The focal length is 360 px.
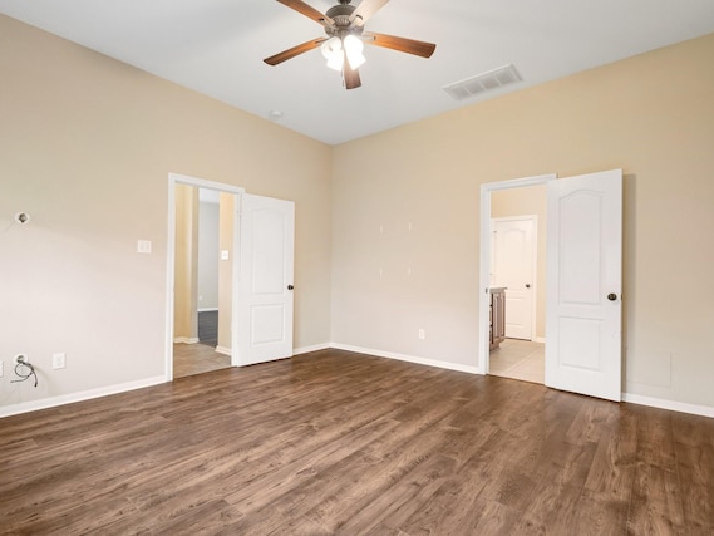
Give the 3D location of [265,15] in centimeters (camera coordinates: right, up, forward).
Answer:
(-72, 197, 283)

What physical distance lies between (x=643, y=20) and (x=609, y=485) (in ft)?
11.1

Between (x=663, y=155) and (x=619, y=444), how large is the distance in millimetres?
2510

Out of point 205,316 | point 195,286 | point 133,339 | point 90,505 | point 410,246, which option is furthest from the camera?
point 205,316

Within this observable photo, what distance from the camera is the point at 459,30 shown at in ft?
9.92

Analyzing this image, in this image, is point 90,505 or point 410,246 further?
point 410,246

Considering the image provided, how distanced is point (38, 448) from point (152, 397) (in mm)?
1018

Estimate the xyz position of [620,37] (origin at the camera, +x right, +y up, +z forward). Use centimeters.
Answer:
(222, 195, 313)

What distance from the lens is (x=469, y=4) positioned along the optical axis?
107 inches

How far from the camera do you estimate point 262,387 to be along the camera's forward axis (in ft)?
12.2

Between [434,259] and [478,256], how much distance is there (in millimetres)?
572

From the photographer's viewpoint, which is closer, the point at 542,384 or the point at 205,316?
the point at 542,384

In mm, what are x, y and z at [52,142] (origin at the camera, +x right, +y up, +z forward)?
(-2633, 1082, 3083)

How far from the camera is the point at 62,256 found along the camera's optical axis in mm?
3126

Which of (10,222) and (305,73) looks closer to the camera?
(10,222)

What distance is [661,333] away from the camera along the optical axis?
3287mm

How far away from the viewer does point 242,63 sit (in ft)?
11.5

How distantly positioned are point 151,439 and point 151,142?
9.38 ft

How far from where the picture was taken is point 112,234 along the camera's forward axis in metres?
3.44

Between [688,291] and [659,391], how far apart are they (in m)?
0.90

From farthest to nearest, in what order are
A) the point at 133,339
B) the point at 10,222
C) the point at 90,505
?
the point at 133,339 → the point at 10,222 → the point at 90,505

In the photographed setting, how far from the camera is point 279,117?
4728mm

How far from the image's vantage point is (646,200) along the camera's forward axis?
11.1 feet
